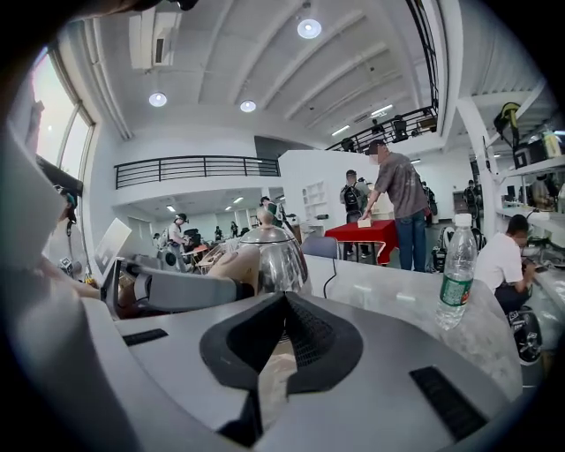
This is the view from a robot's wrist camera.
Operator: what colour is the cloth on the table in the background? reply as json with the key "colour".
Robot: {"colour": "red"}
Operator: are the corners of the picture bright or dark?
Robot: the corners are dark, as the round fisheye view fades to black there.
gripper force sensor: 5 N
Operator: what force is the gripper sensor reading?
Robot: 5 N
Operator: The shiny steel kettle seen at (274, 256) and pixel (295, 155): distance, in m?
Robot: 5.0 m
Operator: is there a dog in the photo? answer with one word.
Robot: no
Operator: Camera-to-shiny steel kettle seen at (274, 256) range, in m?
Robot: 0.2 m
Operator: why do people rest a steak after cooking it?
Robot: resting lets the juices settle back into the meat so fewer run out when it's cut.
